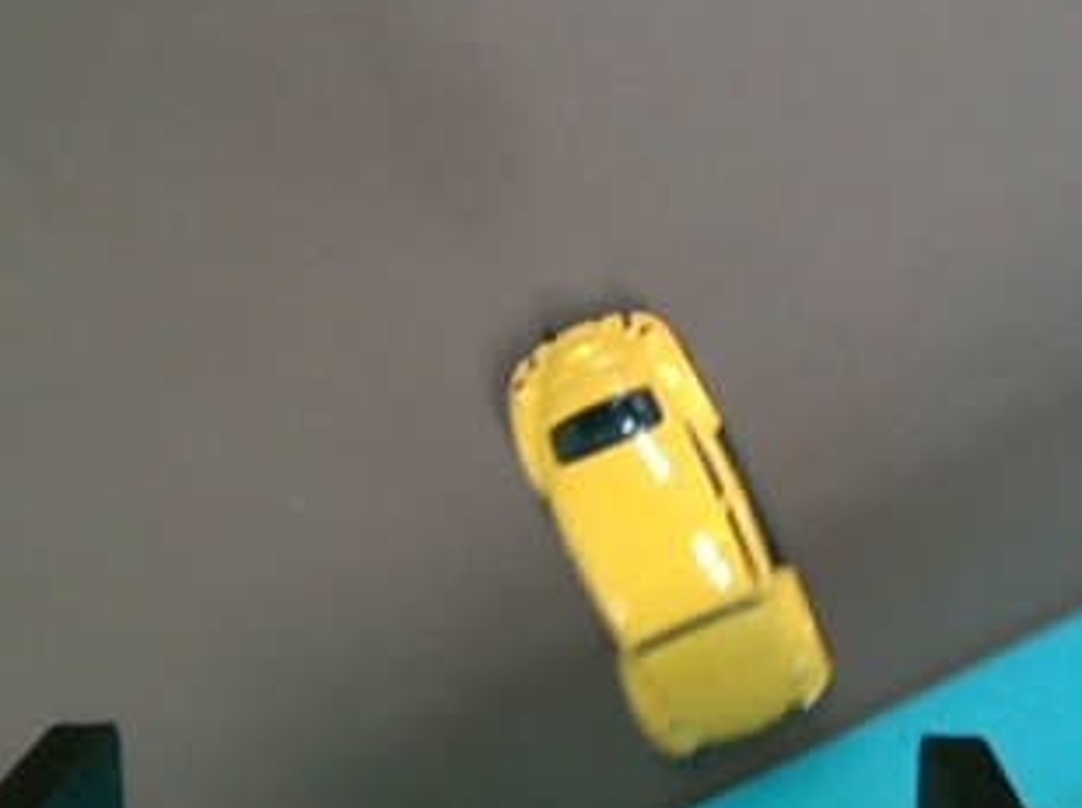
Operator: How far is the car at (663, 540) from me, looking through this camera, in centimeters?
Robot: Around 30.9 centimeters.
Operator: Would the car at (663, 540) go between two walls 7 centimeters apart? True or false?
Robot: True.
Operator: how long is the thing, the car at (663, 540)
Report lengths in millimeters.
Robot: Around 106 millimeters.
